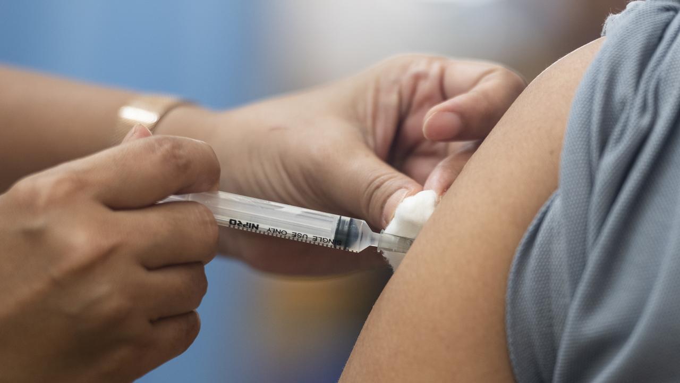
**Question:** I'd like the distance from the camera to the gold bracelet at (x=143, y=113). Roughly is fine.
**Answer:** roughly 34 centimeters

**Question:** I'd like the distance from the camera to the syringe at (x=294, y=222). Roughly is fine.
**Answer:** roughly 25 centimeters

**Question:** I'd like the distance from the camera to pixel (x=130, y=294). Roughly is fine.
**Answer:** roughly 23 centimeters

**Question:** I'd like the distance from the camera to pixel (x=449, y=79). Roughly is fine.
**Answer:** roughly 31 centimeters

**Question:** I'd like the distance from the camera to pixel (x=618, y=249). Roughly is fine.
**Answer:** roughly 18 centimeters

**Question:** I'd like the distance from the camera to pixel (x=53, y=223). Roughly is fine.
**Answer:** roughly 22 centimeters

